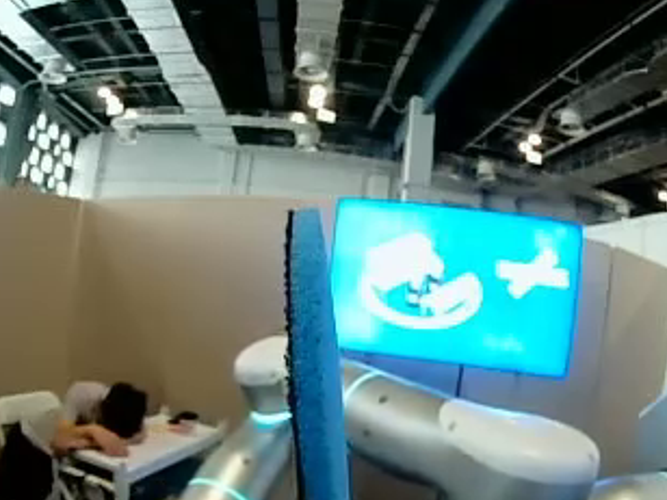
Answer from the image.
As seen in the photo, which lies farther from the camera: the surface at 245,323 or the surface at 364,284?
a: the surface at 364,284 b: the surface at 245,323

b

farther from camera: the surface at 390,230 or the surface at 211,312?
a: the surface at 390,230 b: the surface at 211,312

b

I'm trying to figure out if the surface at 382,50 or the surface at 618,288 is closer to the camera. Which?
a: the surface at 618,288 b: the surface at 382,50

a

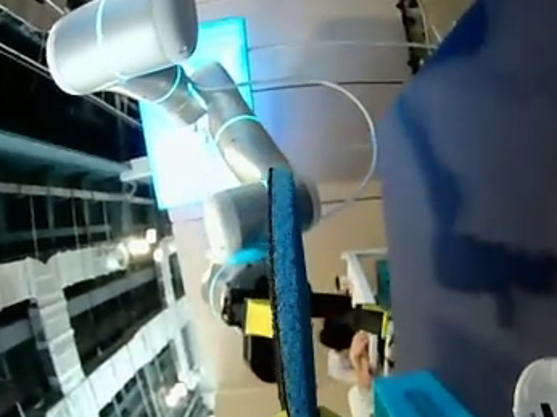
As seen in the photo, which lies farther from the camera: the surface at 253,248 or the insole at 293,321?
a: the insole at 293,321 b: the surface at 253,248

b

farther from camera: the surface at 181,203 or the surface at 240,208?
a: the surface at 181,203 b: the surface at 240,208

a

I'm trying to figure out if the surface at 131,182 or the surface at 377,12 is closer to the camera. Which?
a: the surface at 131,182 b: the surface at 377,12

b

